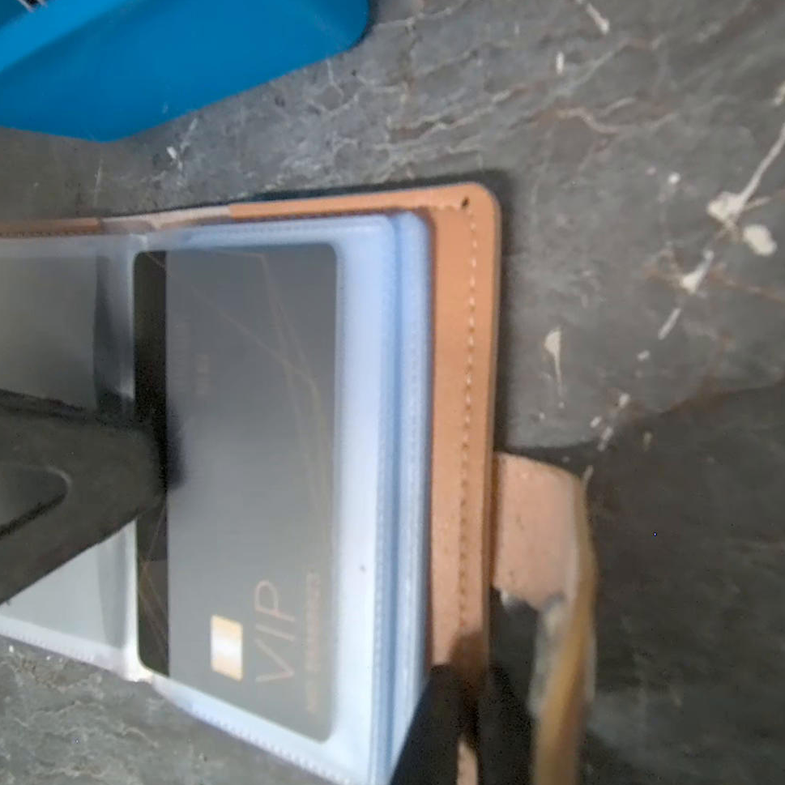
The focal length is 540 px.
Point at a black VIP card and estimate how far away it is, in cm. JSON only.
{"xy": [235, 311], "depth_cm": 10.5}
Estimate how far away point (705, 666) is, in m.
0.082
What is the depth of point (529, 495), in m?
0.090
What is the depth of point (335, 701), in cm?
10.0
